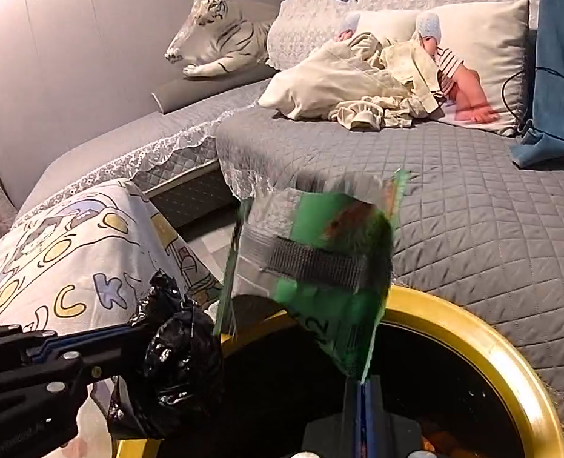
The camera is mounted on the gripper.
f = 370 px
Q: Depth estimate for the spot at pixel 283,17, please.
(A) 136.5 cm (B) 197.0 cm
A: B
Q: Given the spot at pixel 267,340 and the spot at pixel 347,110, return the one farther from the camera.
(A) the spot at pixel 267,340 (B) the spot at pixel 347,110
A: B
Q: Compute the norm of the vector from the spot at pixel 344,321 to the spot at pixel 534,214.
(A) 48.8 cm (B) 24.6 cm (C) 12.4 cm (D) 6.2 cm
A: A
